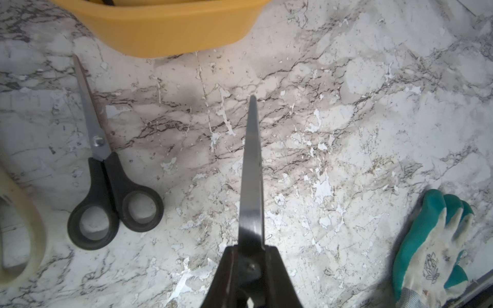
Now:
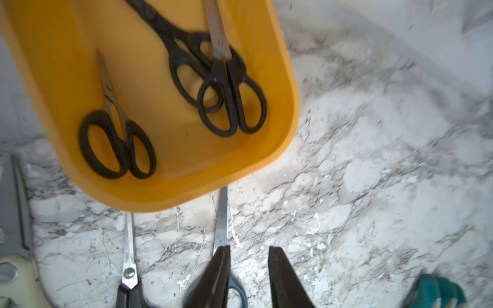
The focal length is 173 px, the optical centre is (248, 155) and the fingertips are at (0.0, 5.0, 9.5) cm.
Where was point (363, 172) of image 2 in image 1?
[366, 73]
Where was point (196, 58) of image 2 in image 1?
out of view
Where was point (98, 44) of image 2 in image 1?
out of view
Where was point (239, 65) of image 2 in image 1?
out of view
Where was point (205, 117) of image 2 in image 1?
out of view
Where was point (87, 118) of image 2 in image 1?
out of view
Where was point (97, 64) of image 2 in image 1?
out of view
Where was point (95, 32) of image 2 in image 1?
out of view
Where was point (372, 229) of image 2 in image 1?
[375, 136]
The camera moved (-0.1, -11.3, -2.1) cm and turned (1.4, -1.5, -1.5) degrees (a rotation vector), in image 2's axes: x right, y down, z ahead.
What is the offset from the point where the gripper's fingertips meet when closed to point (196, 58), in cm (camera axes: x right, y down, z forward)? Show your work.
Same point in image 1: out of view, so can't triangulate
Depth by eye ≈ 17.5 cm
Right of the camera ≈ -5.2 cm
Down from the camera ≈ -9.2 cm
Offset = (right, down, depth) - fingertips = (-5.2, -9.2, 17.5) - (0.0, 5.0, 9.5) = (-5.2, -14.2, 8.0) cm
Between the fingers? no
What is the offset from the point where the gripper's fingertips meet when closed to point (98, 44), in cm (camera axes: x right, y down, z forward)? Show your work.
Same point in image 1: out of view, so can't triangulate
Depth by eye ≈ 15.9 cm
Right of the camera ≈ -13.8 cm
Down from the camera ≈ -9.6 cm
Offset = (right, down, depth) - fingertips = (-13.8, -9.6, 15.9) - (0.0, 5.0, 9.5) = (-13.8, -14.6, 6.4) cm
Between the fingers? no
